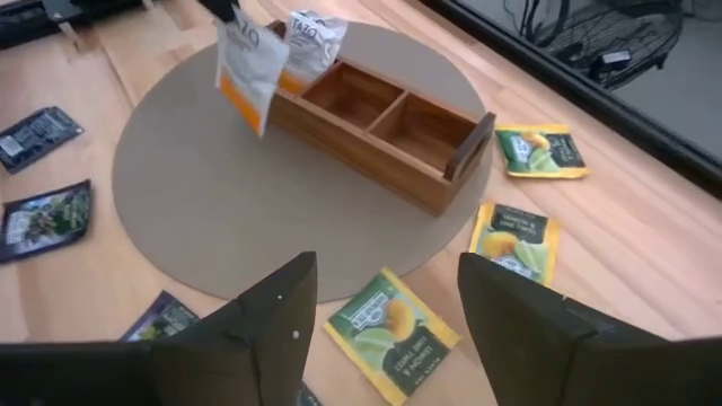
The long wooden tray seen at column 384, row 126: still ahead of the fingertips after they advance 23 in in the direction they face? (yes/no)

no

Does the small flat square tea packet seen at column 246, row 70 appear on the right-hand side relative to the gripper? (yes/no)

no

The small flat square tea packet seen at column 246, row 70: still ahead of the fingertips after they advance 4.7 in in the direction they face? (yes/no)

yes

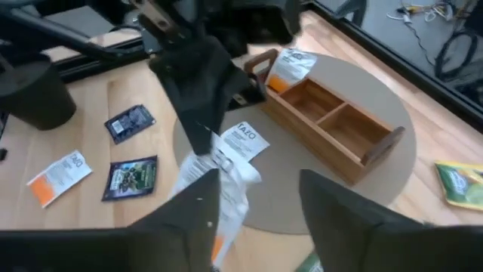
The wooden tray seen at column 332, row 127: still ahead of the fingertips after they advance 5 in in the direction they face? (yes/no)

yes

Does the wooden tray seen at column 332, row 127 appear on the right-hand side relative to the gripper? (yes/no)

yes

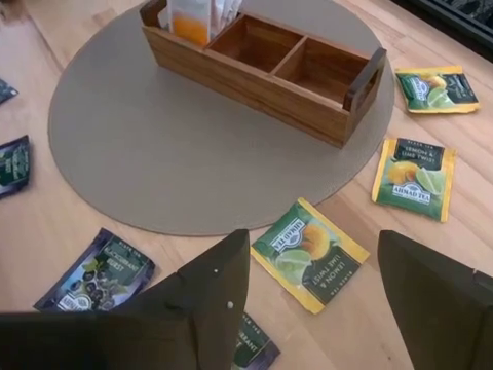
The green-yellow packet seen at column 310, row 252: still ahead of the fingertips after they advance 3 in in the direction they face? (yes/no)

yes

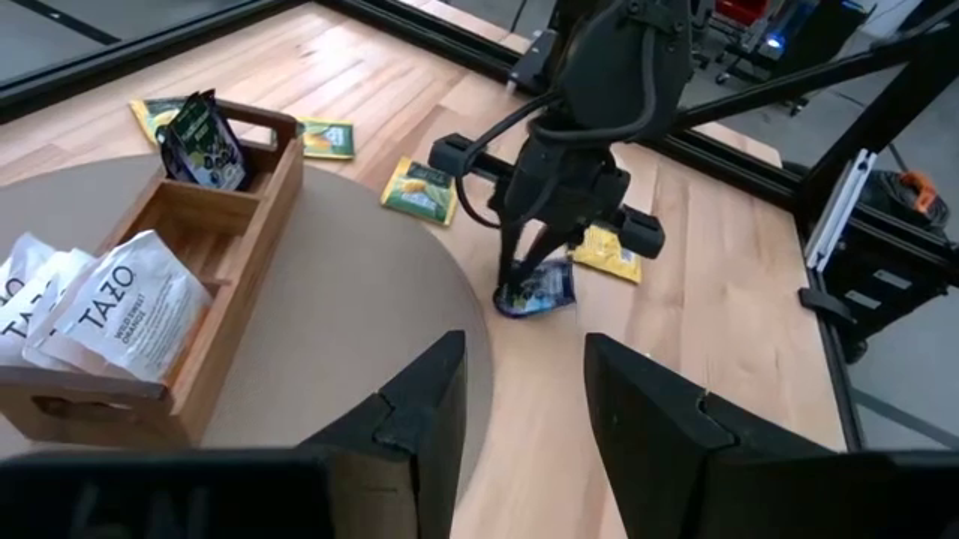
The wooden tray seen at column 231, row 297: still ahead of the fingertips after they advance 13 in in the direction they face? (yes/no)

no

